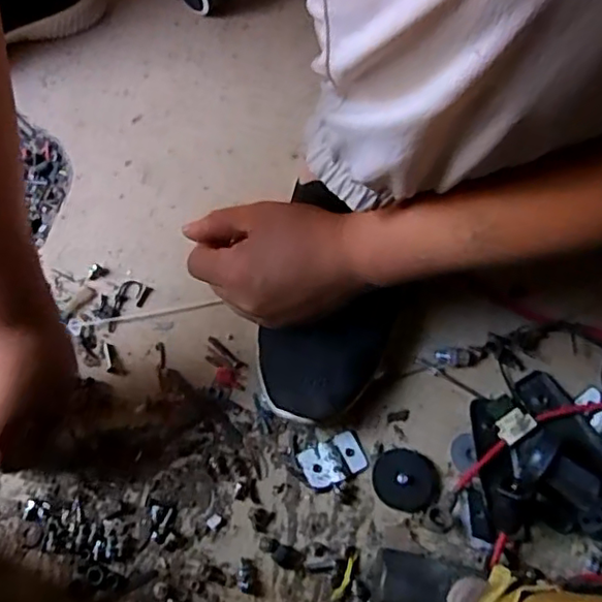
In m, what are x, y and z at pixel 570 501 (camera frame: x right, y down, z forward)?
(0.177, 0.130, 0.452)

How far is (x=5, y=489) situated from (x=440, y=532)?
30.5 cm

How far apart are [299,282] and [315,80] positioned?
0.847ft

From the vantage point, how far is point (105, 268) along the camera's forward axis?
1.639ft

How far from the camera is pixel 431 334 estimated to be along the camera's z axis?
0.50 m

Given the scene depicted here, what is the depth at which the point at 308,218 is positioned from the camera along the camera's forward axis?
399 millimetres

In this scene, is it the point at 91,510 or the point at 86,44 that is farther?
the point at 86,44

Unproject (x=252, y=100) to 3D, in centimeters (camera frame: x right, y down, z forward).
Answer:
(-4.6, -18.6, 55.8)

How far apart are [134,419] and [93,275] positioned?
0.12 meters

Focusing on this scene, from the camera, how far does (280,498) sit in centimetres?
46.1

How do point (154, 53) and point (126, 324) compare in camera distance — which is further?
point (154, 53)

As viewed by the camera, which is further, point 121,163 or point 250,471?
point 121,163

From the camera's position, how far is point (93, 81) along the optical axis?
556mm

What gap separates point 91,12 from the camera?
1.862ft

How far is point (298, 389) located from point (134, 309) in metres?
0.15

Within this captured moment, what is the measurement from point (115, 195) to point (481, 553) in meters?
0.39

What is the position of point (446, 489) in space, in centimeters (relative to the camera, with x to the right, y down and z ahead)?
(10.0, 13.0, 47.0)

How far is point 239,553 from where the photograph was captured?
17.60 inches

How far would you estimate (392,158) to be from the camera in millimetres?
260

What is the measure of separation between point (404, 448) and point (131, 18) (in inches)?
18.39

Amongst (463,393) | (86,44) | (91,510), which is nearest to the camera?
(91,510)

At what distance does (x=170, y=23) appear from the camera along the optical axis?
22.95 inches

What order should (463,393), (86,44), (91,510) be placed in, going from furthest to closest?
(86,44), (463,393), (91,510)
